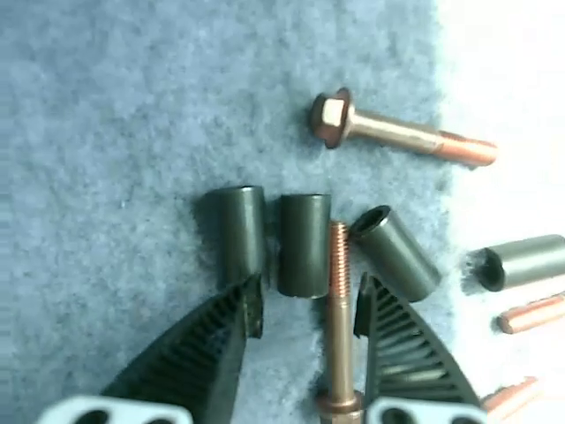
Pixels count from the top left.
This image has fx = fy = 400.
Input: How far away does the hex-head bolt near <396, 137> sit from the point where this was shot? Use inches. Number only.
Output: 5
Input: Estimate the true distance between the blue-grey carpet near <106, 133> and the grey sleeve near <520, 261>. Use inches. Number only.
Output: 6
Input: How far is the hex-head bolt near <396, 137> away from the dark sleeve near <302, 245>? Use inches. Number only.
Output: 2
Input: I want to know how far the copper bolt near <338, 300> is from the camera. Use inches. Number only.
Output: 6
Input: How far back from the lens is the tilted sleeve near <395, 252>? Use inches. Number only.
Output: 5
Input: What's the depth to the spot at pixel <132, 394>? Use inches. Number only.
Output: 3
